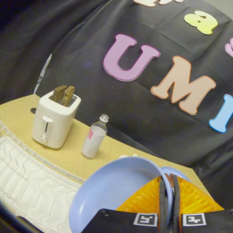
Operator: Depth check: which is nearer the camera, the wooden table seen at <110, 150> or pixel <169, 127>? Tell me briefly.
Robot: The wooden table seen at <110, 150> is in front.
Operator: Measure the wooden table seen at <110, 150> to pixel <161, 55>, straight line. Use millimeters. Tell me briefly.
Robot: 657 millimeters or so.
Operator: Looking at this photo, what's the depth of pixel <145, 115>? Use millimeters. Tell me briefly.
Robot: The depth is 796 millimeters.
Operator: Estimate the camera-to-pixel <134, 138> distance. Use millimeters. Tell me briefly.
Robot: Maybe 846 millimeters.
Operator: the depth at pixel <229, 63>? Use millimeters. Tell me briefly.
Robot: Roughly 621 millimeters from the viewpoint.
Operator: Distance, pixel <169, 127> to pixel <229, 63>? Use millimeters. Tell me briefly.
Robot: It comes to 680 millimeters.
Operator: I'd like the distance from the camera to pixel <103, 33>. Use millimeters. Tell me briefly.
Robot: 704 millimeters.
